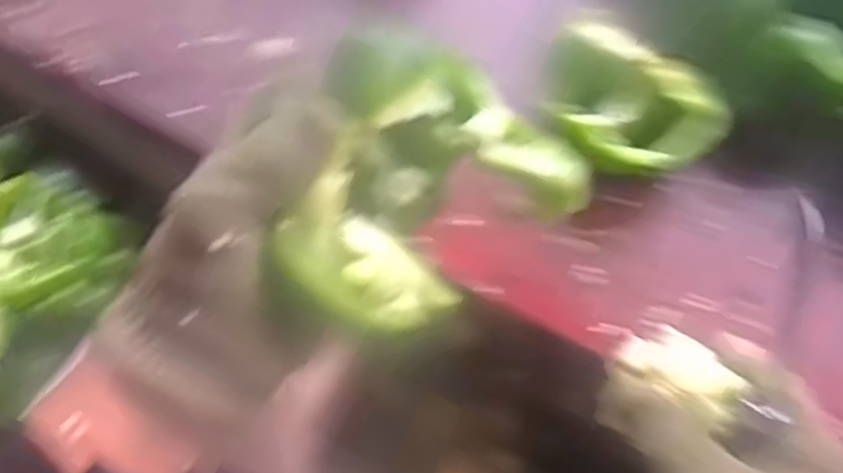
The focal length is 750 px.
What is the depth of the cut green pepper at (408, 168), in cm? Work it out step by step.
Opposite edges: (346, 35), (561, 214)
Physical size ≈ 10.3 cm
Size in the image = √((561 − 346)² + (214 − 35)²) = 280 px
Depth = focal length × physical size ÷ size in the image = 750 × 10.3 ÷ 280 = 27.6 cm
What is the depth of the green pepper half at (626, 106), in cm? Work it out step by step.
Opposite edges: (543, 108), (730, 109)
Physical size ≈ 11.4 cm
Size in the image = √((730 − 543)² + (109 − 108)²) = 187 px
Depth = focal length × physical size ÷ size in the image = 750 × 11.4 ÷ 187 = 45.7 cm
